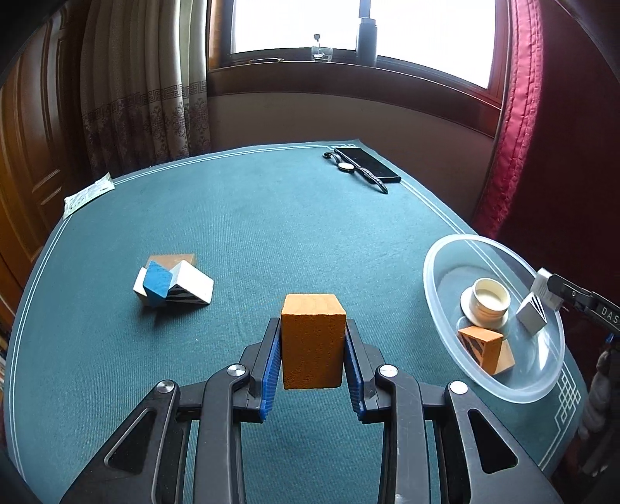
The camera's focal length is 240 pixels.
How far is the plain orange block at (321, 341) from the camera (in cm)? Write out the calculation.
Real span ≈ 2.8 cm
Edges: (281, 341), (344, 341)
Span in pixels = 344 − 281 = 63 px
Depth = focal length × real span / span in pixels = 240 × 2.8 / 63 = 10.7 cm
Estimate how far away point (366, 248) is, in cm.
28.4
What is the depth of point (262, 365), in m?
0.079
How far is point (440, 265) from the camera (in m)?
0.253
